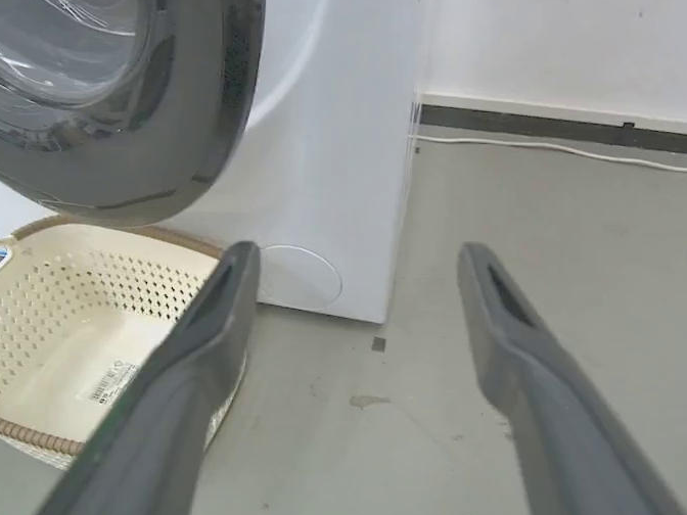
Tell me the distance between the camera and pixel x=272, y=148. Round it. Reply in plain English.
The range from the camera to pixel x=272, y=148 is 18 in.
What's the camera's distance to pixel x=586, y=143? Round it. Reply in plain English.
Measured from the camera, pixel x=586, y=143 is 38 in away.
What's the camera's distance to pixel x=410, y=381? Round it. Reply in plain English.
Along the camera's viewing axis, pixel x=410, y=381 is 24 in out.
